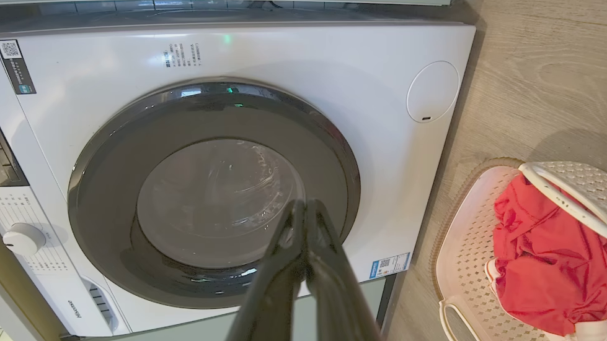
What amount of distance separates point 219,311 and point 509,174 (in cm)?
63.3

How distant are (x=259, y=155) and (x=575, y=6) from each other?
50.1cm

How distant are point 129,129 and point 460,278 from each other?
55.7 centimetres

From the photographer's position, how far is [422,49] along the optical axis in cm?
50.1

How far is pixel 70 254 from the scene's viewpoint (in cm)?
52.3

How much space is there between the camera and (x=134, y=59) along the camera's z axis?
1.314 feet

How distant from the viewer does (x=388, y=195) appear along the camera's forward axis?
65.1 centimetres

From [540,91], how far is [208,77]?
492 mm

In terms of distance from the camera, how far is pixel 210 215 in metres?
0.58

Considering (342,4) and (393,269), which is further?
(393,269)

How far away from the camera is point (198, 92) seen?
395 millimetres

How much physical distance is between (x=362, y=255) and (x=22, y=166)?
65.9cm

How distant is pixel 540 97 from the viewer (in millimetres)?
450

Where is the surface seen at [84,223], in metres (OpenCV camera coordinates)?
(-0.335, 0.081, 0.465)

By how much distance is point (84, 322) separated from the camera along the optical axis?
61.3 cm

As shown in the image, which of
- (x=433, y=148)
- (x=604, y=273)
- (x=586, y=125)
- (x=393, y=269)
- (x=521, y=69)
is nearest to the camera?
(x=604, y=273)

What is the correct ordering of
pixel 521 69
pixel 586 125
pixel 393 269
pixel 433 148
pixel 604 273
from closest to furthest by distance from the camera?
pixel 604 273 → pixel 586 125 → pixel 521 69 → pixel 433 148 → pixel 393 269

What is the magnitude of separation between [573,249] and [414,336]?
0.64 meters

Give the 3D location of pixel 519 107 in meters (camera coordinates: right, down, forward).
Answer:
(0.347, -0.101, 0.484)

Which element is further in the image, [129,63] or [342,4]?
[342,4]

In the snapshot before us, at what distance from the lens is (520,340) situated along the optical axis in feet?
1.45

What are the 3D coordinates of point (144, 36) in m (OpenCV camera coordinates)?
(-0.209, -0.176, 0.391)
